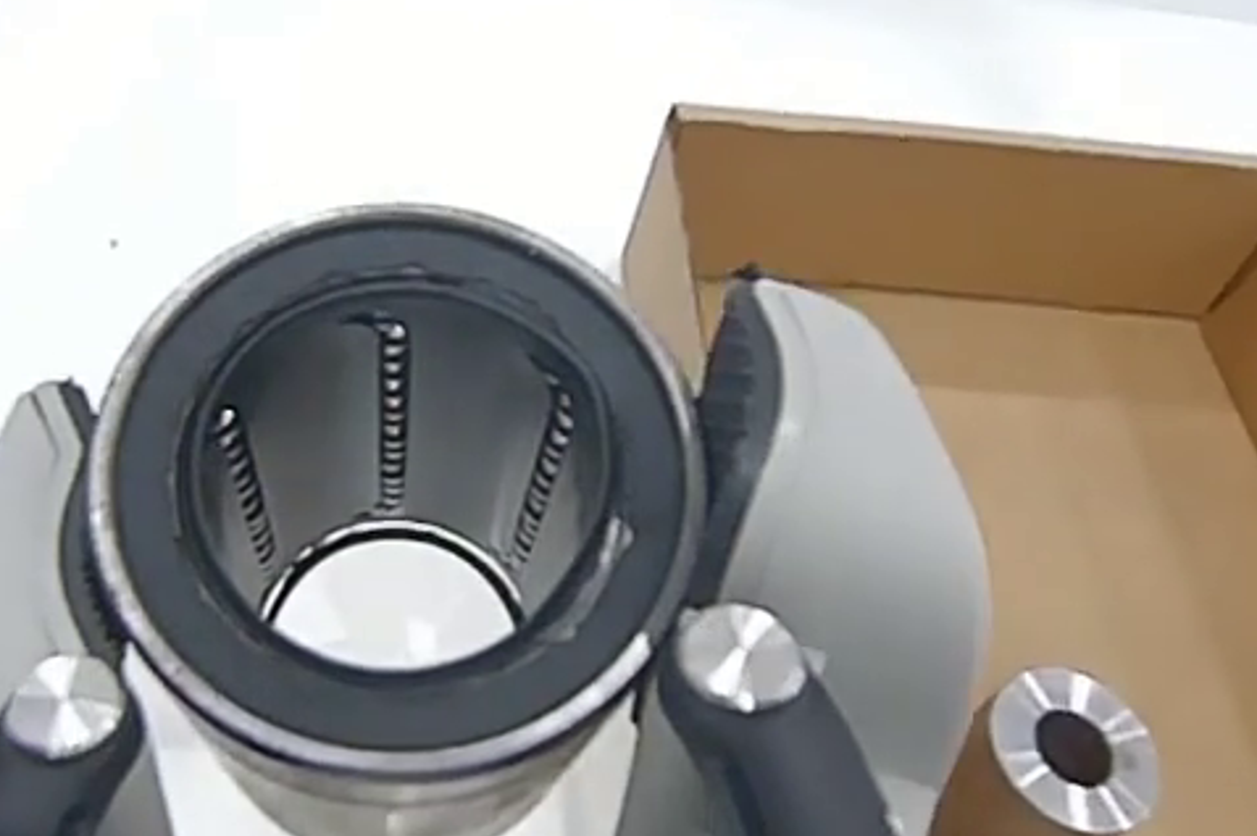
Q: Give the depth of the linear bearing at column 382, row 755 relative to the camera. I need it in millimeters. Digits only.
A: 97
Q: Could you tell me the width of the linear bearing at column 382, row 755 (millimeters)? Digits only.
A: 51
